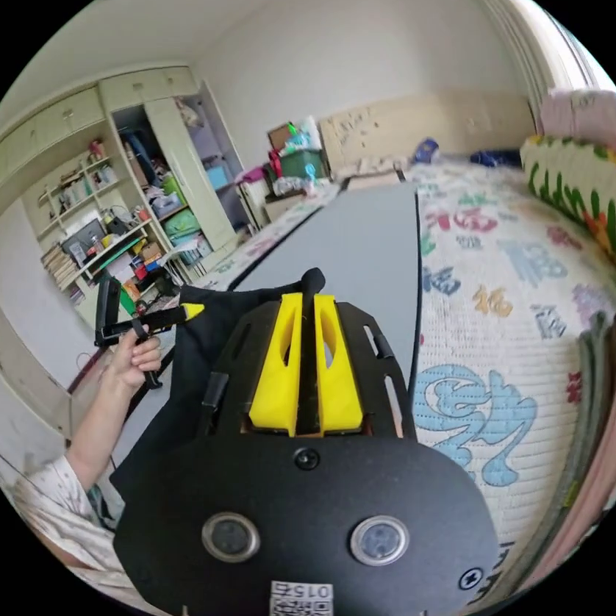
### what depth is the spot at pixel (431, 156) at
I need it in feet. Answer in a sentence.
The z-distance from the camera to the spot at pixel (431, 156) is 8.2 ft.

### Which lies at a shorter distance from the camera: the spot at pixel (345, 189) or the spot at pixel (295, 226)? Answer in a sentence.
Comparing the spot at pixel (345, 189) with the spot at pixel (295, 226), the nearer to the camera is the spot at pixel (295, 226).

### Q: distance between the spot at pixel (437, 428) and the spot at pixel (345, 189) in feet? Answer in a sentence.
The distance from the spot at pixel (437, 428) to the spot at pixel (345, 189) is 9.8 ft.

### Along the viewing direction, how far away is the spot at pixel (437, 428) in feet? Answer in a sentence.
The distance between the lens and the spot at pixel (437, 428) is 1.1 ft.

